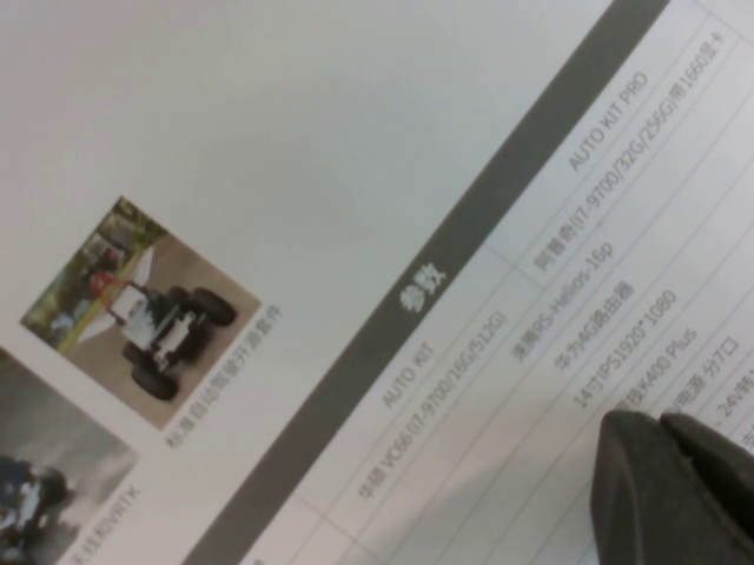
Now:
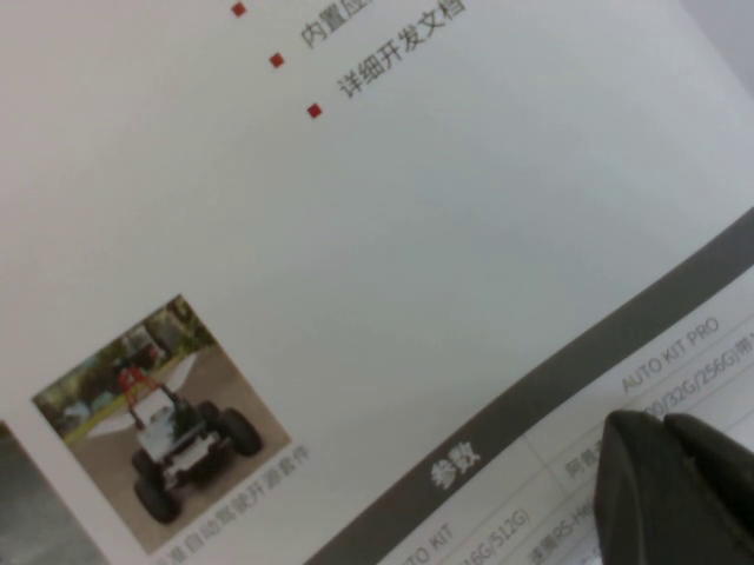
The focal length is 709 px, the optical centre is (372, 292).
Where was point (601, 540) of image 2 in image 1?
on the gripper
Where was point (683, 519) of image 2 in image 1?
on the gripper
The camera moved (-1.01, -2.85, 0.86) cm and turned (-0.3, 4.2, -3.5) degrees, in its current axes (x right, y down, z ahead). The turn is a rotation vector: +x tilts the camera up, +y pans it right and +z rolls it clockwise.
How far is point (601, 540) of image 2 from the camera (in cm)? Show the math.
Same point in image 1: it moves with the camera, so can't triangulate
Depth by eye ≈ 11.1 cm
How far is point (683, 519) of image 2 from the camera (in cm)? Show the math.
Same point in image 1: it moves with the camera, so can't triangulate
Depth by eye ≈ 8.0 cm
